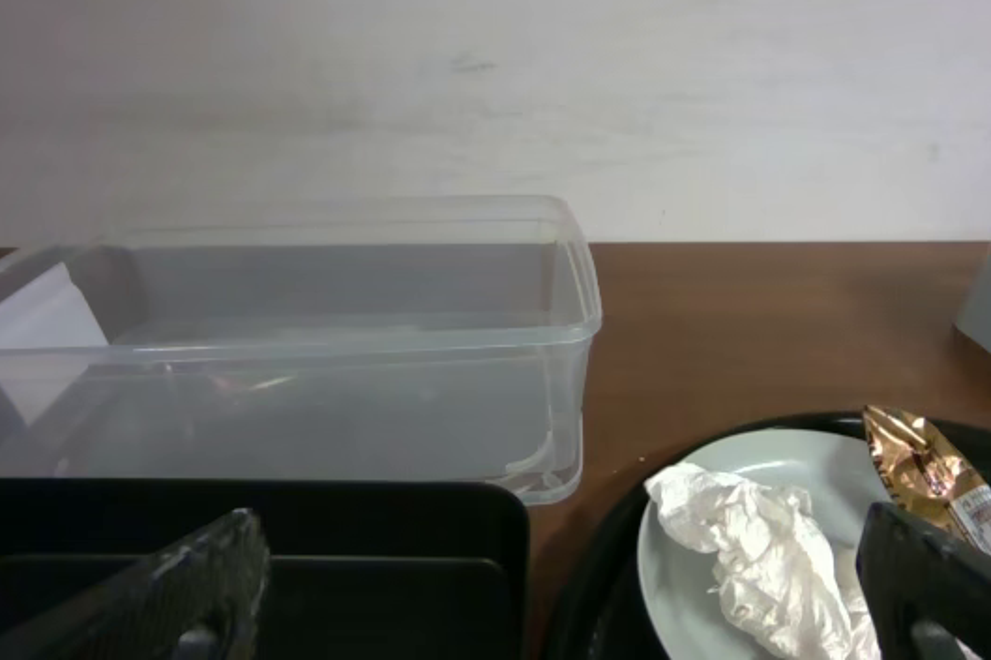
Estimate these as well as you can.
In this wrist-cam shot, is the tissue at (737, 518) on the left or the right side of the fingers?
Right.
Do I correct left or right to get aligned with the plate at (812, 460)?
Right.
